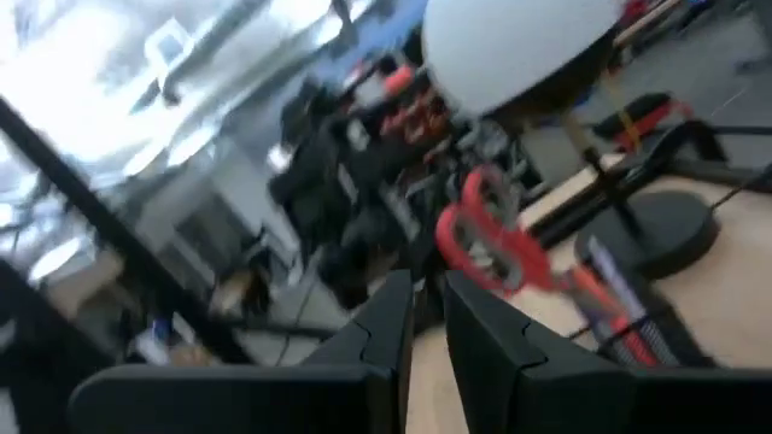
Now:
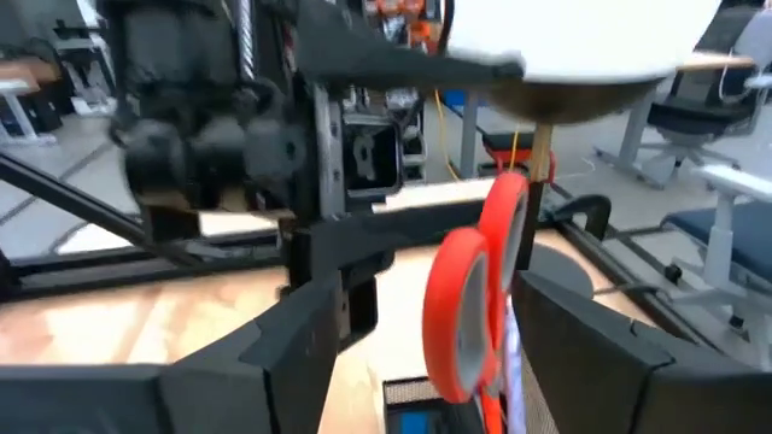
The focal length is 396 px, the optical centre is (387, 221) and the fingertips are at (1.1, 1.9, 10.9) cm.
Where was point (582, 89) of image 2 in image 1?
[557, 80]
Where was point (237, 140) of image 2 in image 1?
[356, 232]
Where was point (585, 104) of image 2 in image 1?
[572, 87]
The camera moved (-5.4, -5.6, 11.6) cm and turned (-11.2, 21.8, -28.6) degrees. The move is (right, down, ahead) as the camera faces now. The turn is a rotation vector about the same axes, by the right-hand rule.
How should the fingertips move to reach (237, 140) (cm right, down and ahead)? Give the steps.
Same point in image 1: (356, 232)
Lens distortion: small
Corrected for the turn = (356, 232) rotated by (11.2, -21.8, 28.6) degrees = (215, 94)
Parallax in y = 94 - 140 = -46 px
Pixels from centre = 94 - 221 = -127 px
Depth = (focal length · move down - pixels from centre · move ahead) / parallax = (396 · (-5.6) - (-127) · 11.6) / (-46) = (-2217.6 - (-1473.2)) / (-46) = -744.4 / (-46) = 16.2 cm
Right of the camera = (x - centre x) · depth / focal length = (237 - 387) · 16.2 / 396 = -6.1 cm
Down from the camera = (y - centre y) · depth / focal length = (140 - 221) · 16.2 / 396 = -3.3 cm
From the fingertips = (right, down, depth) - fingertips = (-6.1, -3.3, 16.2) - (1.1, 1.9, 10.9) = (-7.2, -5.2, 5.3) cm
Between the fingers? no
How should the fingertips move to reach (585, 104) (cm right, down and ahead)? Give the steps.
Same point in image 1: (572, 87)
Lens distortion: small
Corrected for the turn = (572, 87) rotated by (11.2, -21.8, 28.6) degrees = (476, 86)
Parallax in x = 476 - 585 = -109 px
Pixels from centre = 476 - 387 = 89 px
Depth = (focal length · move right - pixels from centre · move ahead) / parallax = (396 · (-5.4) - 89 · 11.6) / (-109) = (-2138.4 - 1032.4) / (-109) = -3170.8 / (-109) = 29.1 cm
Right of the camera ≈ 14.7 cm
Down from the camera ≈ -8.7 cm
From the fingertips = (right, down, depth) - fingertips = (14.7, -8.7, 29.1) - (1.1, 1.9, 10.9) = (13.6, -10.6, 18.2) cm
Between the fingers? no
